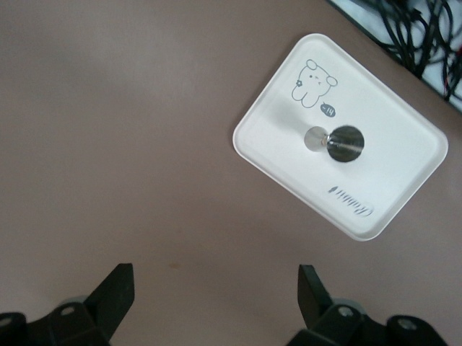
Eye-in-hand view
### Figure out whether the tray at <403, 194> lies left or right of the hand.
right

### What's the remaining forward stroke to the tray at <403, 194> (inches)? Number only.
12.5

